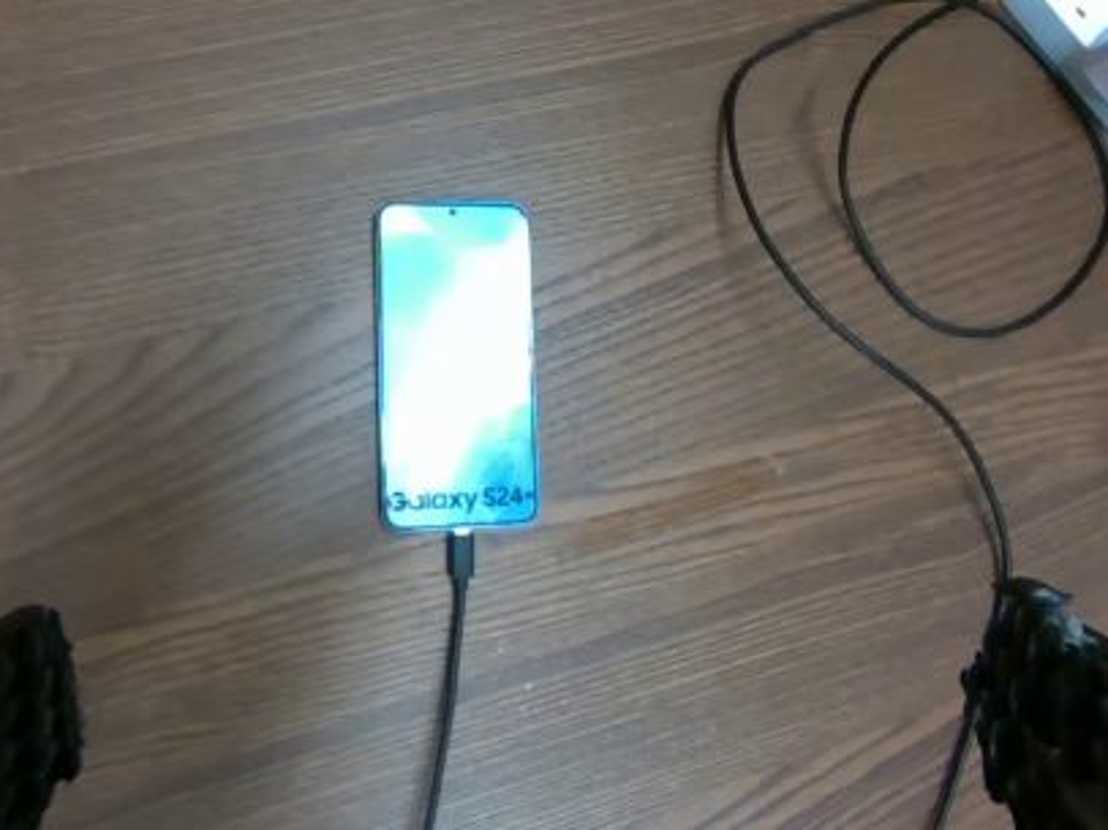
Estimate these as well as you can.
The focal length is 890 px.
The true length of the phone at pixel (458, 453), not its pixel size, is 15.7 cm.
To fit around the phone at pixel (458, 453), the fingers should spread 7.4 cm.
The estimated depth of the phone at pixel (458, 453) from the camera is 42.4 cm.
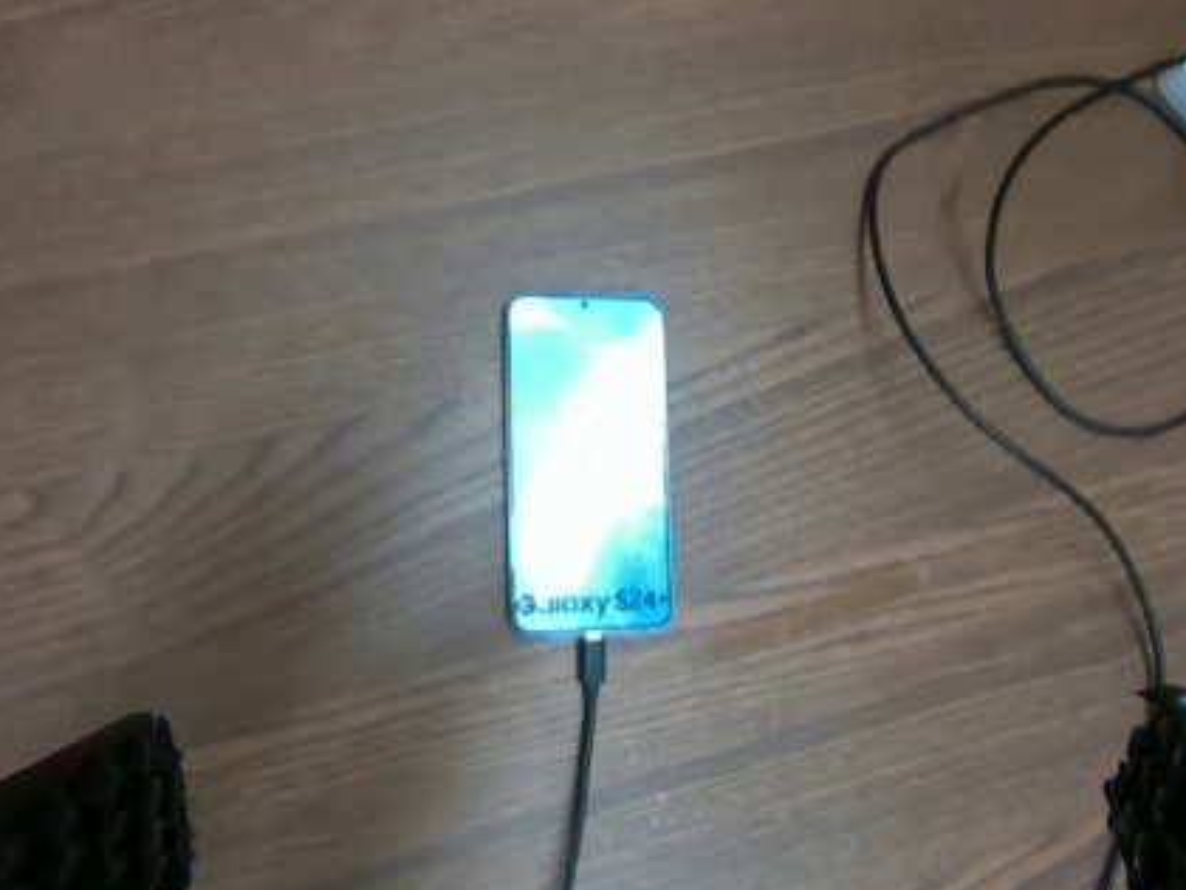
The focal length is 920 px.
The estimated depth of the phone at pixel (588, 521) from the camera is 42.6 cm.
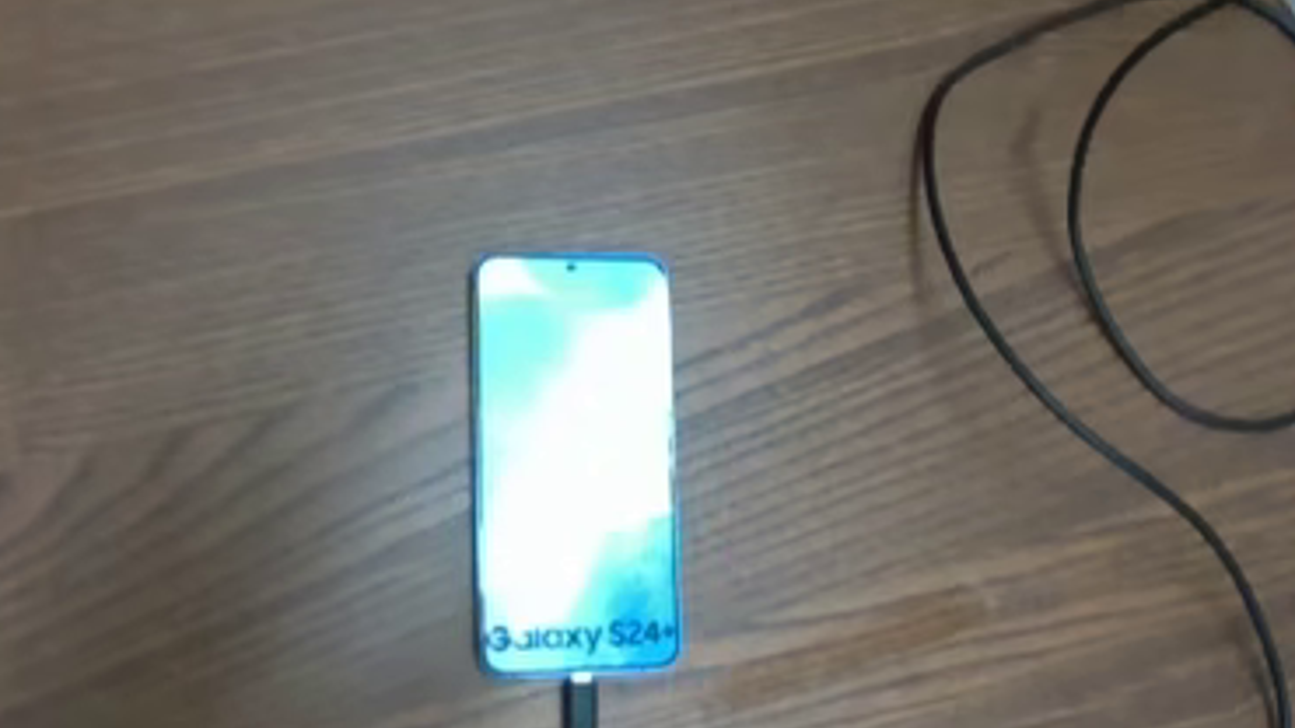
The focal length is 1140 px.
The estimated depth of the phone at pixel (575, 519) from the camera is 42.7 cm.
